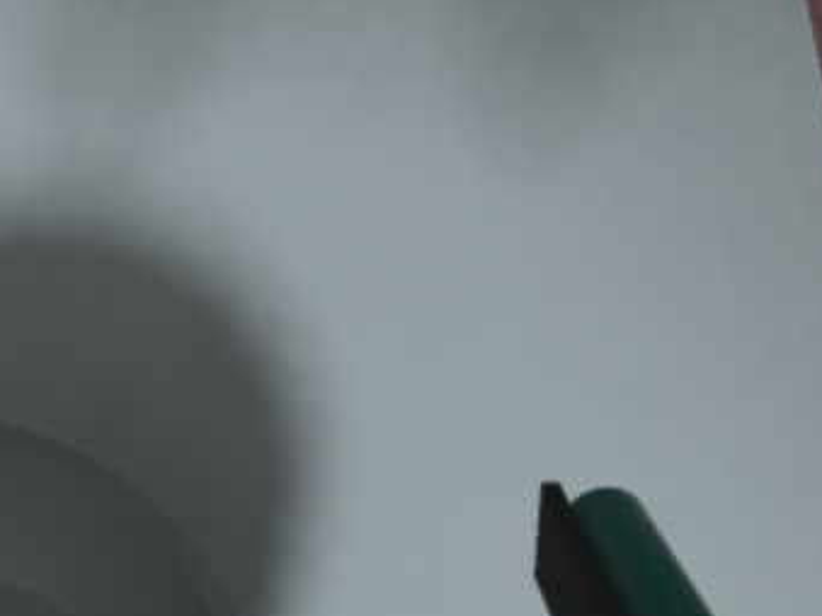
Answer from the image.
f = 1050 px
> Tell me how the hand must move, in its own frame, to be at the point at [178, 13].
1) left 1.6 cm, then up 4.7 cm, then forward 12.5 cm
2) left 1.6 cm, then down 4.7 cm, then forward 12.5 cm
1) left 1.6 cm, then up 4.7 cm, then forward 12.5 cm
